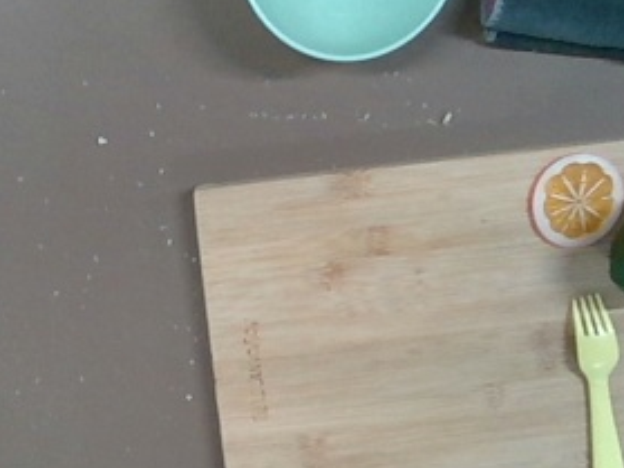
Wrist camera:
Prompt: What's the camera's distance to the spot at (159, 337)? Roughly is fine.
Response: Approximately 551 mm

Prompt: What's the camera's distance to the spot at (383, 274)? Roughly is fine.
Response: Approximately 549 mm

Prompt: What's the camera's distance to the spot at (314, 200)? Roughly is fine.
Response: Approximately 534 mm

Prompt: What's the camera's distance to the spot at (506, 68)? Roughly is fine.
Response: Approximately 548 mm

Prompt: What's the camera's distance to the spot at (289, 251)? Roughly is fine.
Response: Approximately 538 mm

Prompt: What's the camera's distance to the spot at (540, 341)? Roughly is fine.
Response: Approximately 572 mm

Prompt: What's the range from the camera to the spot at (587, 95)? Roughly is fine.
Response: Approximately 558 mm

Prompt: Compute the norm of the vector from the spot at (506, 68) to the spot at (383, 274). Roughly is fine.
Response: Approximately 145 mm

